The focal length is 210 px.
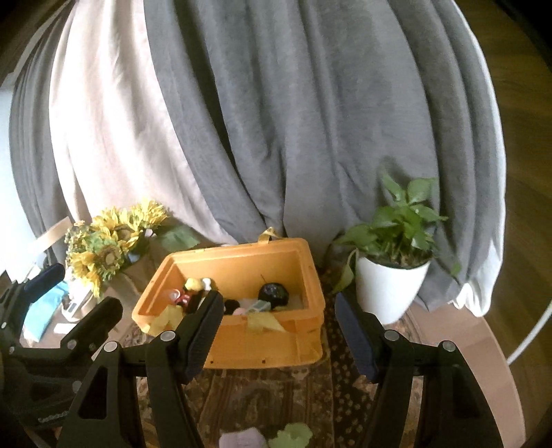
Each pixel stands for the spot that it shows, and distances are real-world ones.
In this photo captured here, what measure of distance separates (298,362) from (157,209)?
1.381ft

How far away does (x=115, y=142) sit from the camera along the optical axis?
0.38 m

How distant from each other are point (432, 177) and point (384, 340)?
1.149ft

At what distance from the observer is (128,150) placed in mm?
377

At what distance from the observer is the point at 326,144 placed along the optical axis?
34.9cm

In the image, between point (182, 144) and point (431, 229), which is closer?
point (431, 229)

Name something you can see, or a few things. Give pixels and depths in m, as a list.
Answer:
- black round toy (274, 293): 0.393 m
- sunflower bouquet (110, 248): 0.295 m
- white pot (390, 286): 0.300 m
- orange plastic bin (262, 344): 0.297 m
- Mickey plush (188, 296): 0.380 m

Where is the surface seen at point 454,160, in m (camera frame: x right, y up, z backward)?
(0.277, 0.123, -0.235)

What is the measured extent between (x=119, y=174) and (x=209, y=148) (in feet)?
0.95

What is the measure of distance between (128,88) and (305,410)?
0.72 meters

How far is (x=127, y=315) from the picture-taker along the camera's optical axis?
0.44 meters

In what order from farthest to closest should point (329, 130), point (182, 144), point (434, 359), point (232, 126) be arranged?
point (182, 144), point (329, 130), point (232, 126), point (434, 359)

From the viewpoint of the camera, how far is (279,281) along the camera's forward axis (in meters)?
0.43

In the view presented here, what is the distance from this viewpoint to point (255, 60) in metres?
0.31

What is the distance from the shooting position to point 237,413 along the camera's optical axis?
243 millimetres

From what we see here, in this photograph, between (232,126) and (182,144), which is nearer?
(232,126)

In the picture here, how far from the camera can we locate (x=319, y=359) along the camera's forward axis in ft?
1.06

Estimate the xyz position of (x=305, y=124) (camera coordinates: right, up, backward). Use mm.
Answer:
(42, 184, -313)
